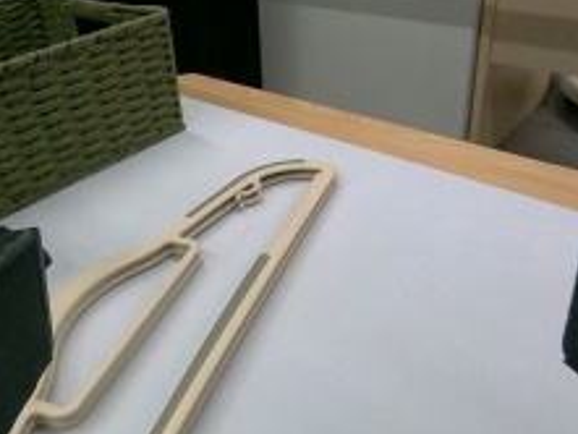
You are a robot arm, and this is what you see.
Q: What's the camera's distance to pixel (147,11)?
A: 0.522m
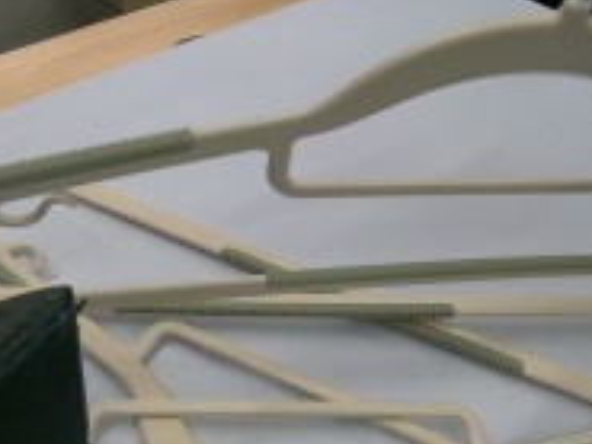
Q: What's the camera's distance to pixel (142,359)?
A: 0.283m
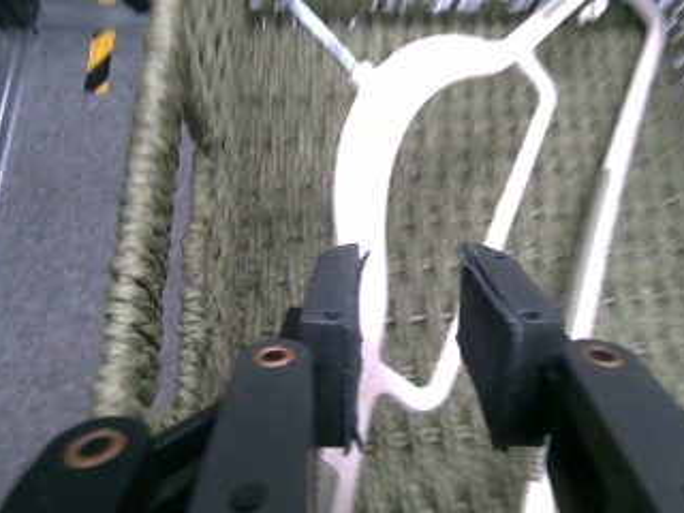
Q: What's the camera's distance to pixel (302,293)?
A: 0.199m
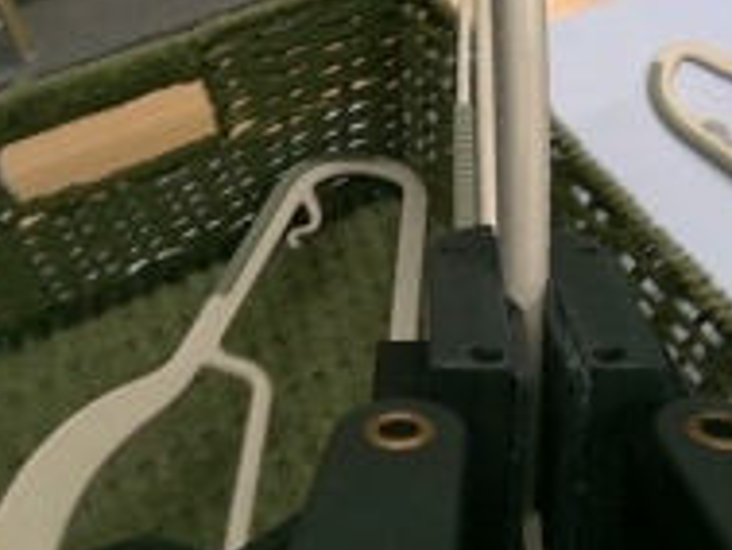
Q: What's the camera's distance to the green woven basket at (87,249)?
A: 0.349m
